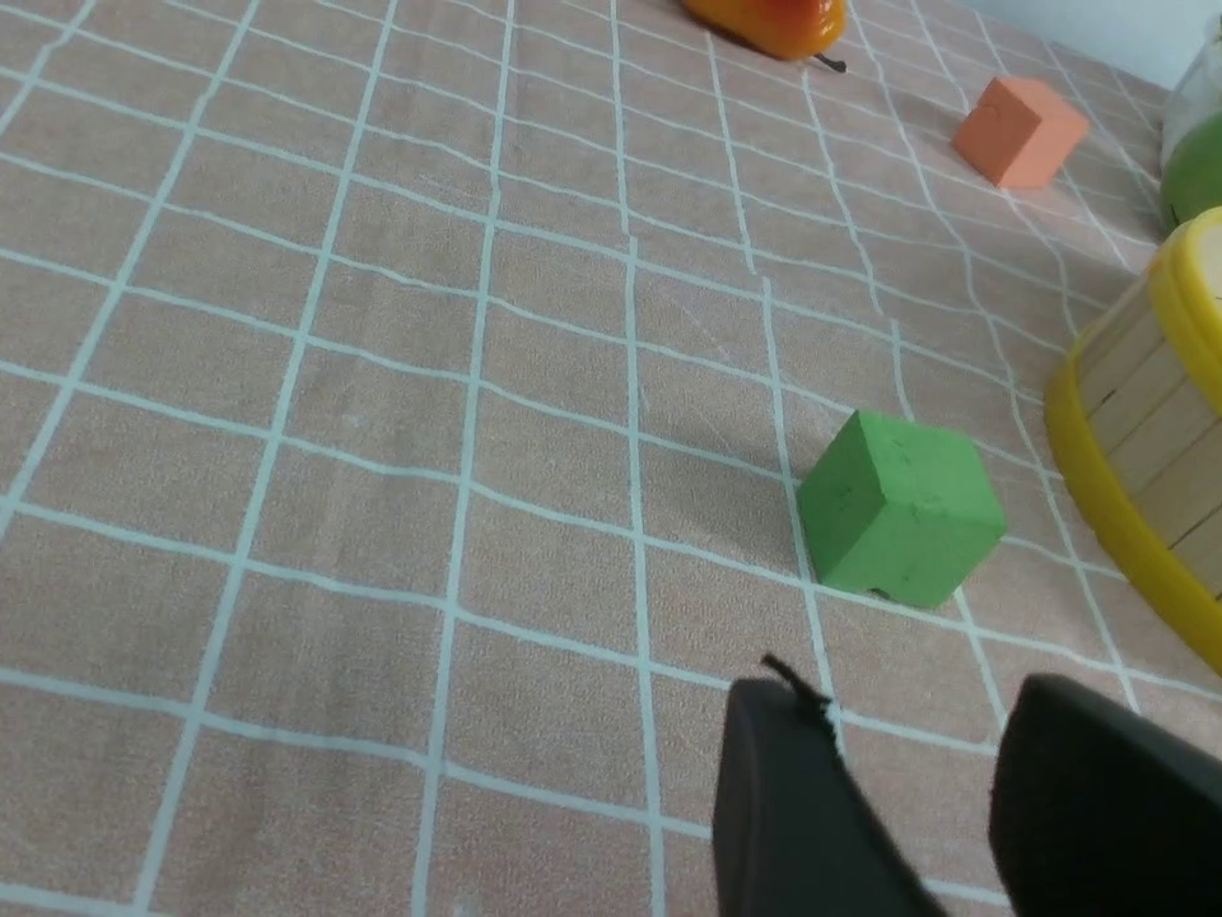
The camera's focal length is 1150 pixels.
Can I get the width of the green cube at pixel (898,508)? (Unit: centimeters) 5.2 cm, roughly.
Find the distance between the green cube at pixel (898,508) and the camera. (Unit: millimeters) 275 mm or so.
